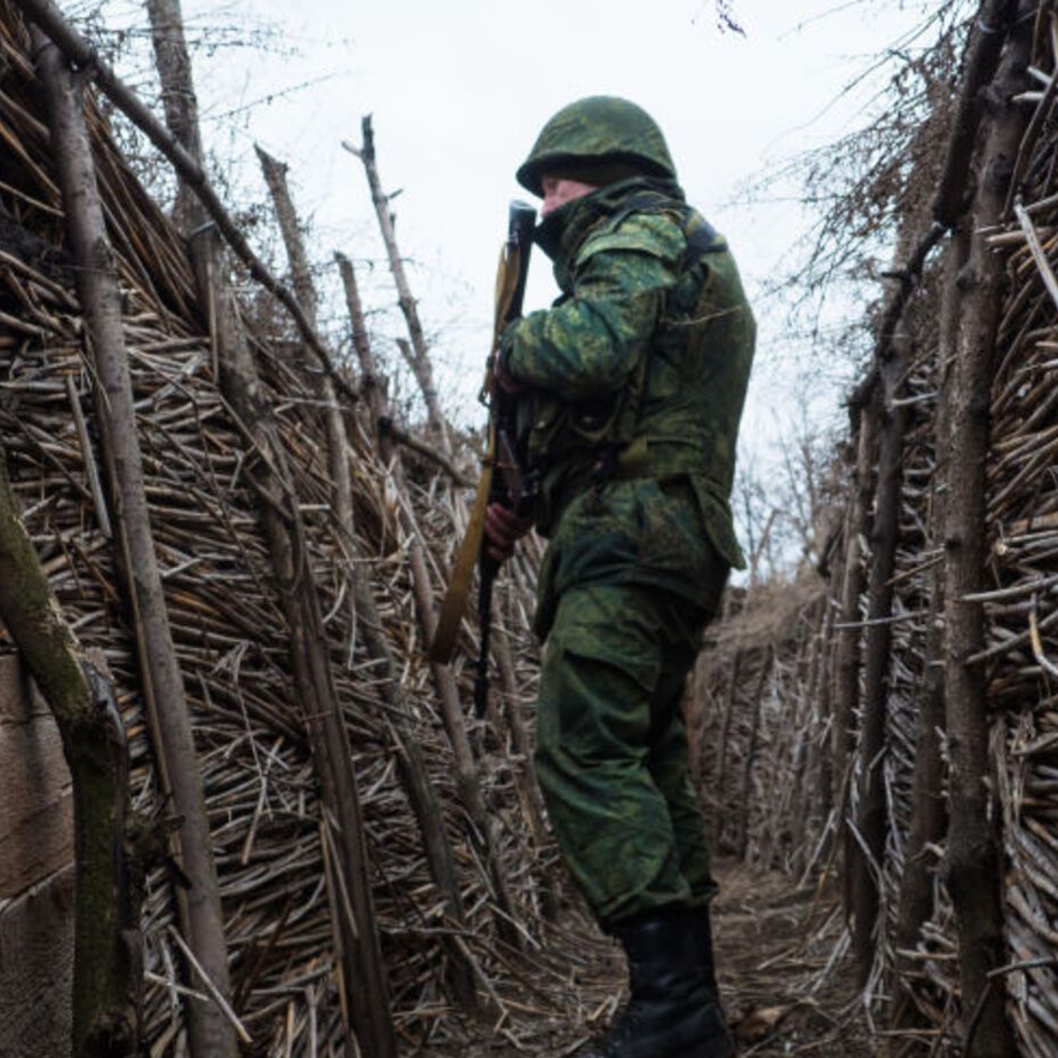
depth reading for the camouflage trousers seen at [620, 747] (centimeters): 237
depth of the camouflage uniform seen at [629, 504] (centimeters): 244
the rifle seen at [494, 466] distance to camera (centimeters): 272
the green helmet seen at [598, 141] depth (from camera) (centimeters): 271
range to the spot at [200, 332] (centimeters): 271
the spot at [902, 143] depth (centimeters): 266
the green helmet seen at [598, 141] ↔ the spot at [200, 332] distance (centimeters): 85
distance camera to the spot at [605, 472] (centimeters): 249
